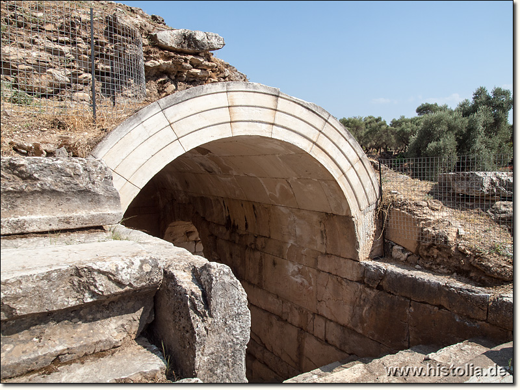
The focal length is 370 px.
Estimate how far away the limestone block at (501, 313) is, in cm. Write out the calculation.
Opposite edges: (501, 296), (501, 327)
Physical size ~ 33.4 cm
Size in pixels = 327 - 296 = 31 px
Depth = focal length * physical size / size in pixels = 370 * 33.4 / 31 = 398.6 cm
